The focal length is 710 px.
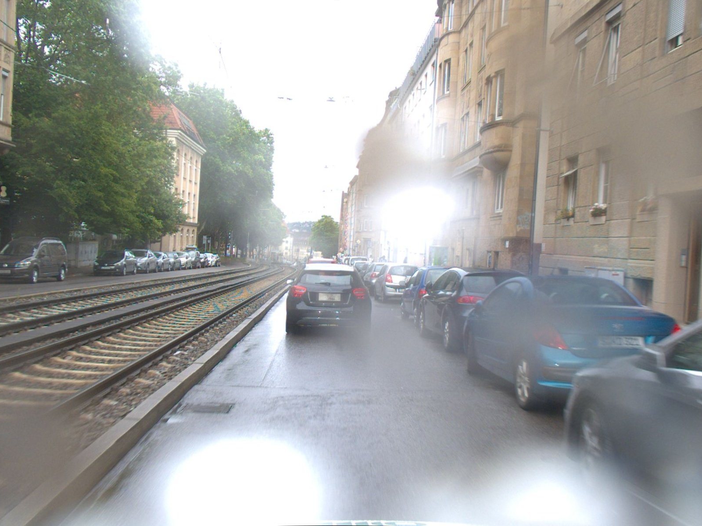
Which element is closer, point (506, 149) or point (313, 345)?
point (313, 345)

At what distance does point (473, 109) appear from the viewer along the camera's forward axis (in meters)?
33.8

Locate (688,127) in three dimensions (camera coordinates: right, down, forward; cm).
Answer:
(646, -248, 1374)

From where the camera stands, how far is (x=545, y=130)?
2498 cm

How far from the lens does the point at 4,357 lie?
9663mm

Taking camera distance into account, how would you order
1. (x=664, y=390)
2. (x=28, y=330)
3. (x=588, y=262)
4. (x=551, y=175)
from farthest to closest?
(x=551, y=175) > (x=588, y=262) > (x=28, y=330) > (x=664, y=390)

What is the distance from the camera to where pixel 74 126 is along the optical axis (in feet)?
117

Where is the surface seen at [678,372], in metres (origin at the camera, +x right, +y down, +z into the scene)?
(1.82, 0.58, 3.99)

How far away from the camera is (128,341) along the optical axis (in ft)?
40.8

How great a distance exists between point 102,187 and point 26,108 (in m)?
6.00

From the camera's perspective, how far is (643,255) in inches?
601

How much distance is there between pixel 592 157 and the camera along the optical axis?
18.4 metres

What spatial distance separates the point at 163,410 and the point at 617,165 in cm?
1331

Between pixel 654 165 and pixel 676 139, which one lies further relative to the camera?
pixel 654 165

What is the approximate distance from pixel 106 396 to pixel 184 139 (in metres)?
74.0

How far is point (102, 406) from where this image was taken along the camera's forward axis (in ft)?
23.5

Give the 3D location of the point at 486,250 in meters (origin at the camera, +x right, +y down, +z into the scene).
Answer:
(5.57, -0.51, 29.35)

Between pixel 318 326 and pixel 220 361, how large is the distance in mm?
3854

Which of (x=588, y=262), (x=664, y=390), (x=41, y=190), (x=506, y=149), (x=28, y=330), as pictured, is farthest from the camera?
(x=41, y=190)

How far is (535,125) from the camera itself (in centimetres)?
2494

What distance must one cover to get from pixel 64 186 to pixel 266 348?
90.3 feet

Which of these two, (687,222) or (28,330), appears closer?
(28,330)

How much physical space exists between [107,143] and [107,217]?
15.8 feet
